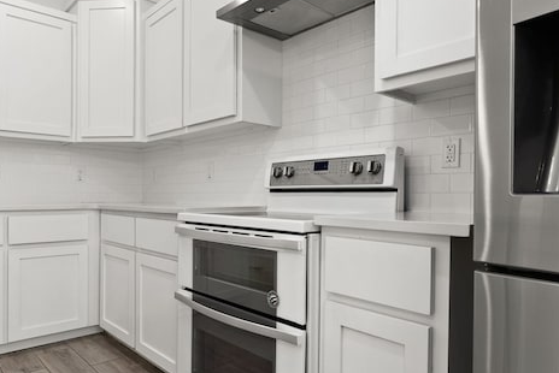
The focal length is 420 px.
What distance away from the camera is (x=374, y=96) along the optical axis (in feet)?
6.73

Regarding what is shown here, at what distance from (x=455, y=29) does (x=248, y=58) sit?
3.92 feet

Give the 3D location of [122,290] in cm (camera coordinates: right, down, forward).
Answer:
(-102, 67, 265)

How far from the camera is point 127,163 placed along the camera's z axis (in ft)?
12.2

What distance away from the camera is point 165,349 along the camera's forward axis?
86.9 inches

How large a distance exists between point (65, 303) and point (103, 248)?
445 mm

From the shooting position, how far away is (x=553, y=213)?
2.85 ft

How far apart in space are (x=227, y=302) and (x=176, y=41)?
1838 millimetres

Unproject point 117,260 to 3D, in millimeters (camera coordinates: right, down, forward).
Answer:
(-1076, 492, 2720)

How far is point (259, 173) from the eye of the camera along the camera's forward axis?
2620mm

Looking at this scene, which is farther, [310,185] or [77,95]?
[77,95]

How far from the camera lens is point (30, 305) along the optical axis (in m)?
2.64

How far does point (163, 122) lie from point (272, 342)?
191cm

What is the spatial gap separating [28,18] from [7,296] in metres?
1.93

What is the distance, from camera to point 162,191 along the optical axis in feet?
11.5

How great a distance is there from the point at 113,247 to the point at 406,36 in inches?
85.9

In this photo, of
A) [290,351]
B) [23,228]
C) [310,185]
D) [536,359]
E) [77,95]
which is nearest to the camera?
[536,359]

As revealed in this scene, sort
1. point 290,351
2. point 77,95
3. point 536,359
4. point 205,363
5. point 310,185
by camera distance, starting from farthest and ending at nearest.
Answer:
point 77,95 > point 310,185 > point 205,363 > point 290,351 > point 536,359

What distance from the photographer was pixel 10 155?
3085 millimetres

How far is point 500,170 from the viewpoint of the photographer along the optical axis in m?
0.95

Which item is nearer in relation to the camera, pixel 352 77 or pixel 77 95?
pixel 352 77

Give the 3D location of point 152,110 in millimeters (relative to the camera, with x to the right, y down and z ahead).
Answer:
(-928, -555, 3041)

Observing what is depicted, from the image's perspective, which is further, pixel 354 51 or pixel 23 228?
pixel 23 228
